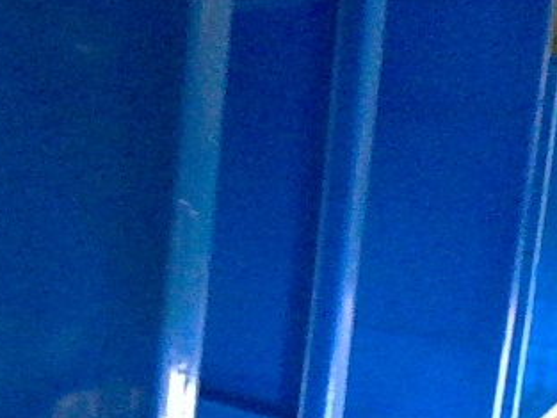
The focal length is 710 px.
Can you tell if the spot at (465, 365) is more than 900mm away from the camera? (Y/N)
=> N
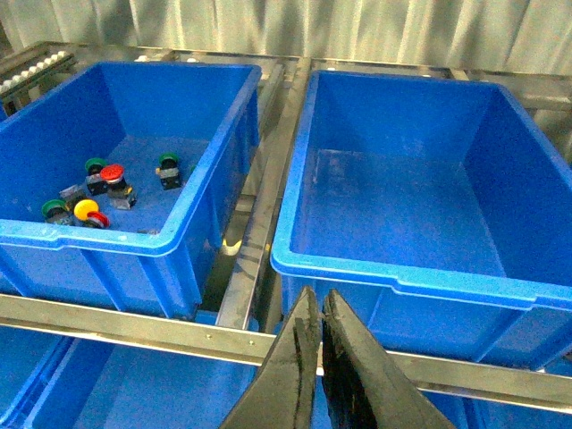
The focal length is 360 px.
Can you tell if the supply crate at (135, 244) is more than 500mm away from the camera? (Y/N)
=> N
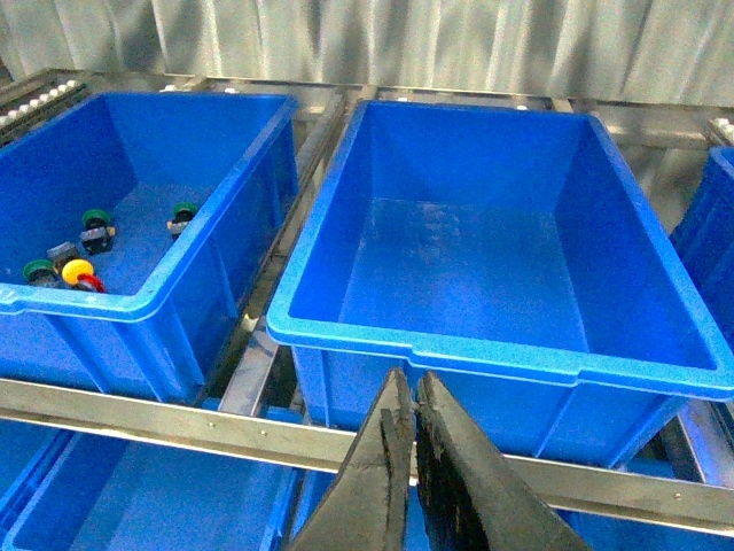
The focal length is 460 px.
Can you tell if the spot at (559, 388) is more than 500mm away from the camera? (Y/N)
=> N
